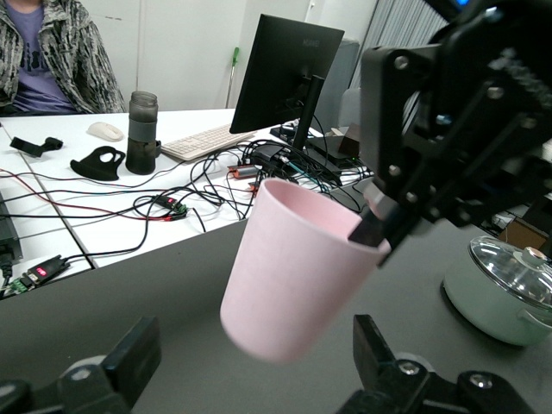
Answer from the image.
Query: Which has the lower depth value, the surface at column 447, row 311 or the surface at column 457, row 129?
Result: the surface at column 457, row 129
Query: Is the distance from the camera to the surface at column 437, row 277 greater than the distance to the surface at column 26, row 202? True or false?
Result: true
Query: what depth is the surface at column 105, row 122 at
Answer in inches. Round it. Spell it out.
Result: forty-three inches
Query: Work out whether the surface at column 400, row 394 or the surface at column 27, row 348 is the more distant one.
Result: the surface at column 27, row 348
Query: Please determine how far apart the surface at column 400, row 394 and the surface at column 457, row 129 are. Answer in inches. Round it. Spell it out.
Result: six inches
